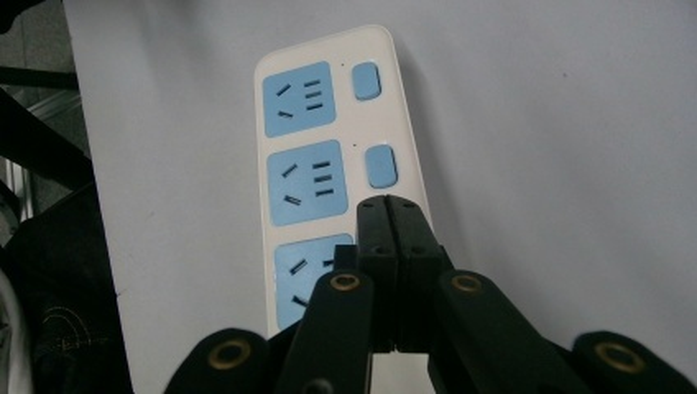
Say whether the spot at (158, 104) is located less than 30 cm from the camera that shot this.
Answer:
yes
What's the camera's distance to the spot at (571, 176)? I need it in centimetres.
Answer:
15.6 cm
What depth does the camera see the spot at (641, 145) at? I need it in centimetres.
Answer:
15.3 cm
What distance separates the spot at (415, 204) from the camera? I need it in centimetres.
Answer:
9.7 cm
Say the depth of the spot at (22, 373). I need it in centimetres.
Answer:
26.0 cm
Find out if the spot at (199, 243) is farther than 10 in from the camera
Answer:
no
